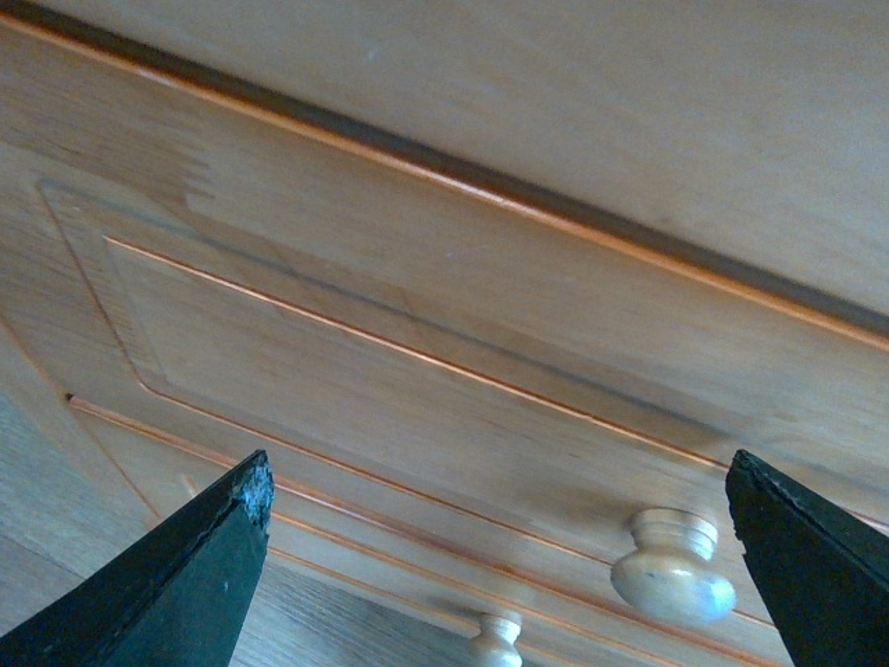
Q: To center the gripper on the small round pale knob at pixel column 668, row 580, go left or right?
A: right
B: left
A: A
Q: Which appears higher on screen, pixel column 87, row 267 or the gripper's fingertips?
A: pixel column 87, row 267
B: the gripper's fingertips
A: A
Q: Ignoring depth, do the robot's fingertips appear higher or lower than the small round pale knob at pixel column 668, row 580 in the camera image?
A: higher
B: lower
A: A
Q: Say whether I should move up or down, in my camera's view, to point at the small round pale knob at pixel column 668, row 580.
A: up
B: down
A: B
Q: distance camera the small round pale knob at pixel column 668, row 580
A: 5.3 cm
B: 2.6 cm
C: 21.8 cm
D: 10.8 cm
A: D
